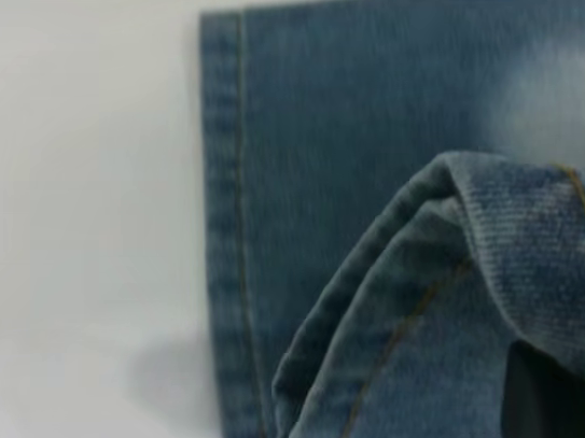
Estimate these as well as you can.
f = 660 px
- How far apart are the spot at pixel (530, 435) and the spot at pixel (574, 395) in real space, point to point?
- 0.9 centimetres
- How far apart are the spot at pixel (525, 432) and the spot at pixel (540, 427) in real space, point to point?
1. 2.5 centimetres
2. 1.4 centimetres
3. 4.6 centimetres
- 2
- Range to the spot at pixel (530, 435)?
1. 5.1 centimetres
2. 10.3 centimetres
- 2
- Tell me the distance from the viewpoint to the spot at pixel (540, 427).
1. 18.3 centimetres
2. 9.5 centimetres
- 2
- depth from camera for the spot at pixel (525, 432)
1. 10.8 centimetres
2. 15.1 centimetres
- 1
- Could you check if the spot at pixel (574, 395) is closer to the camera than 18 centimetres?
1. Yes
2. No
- 1
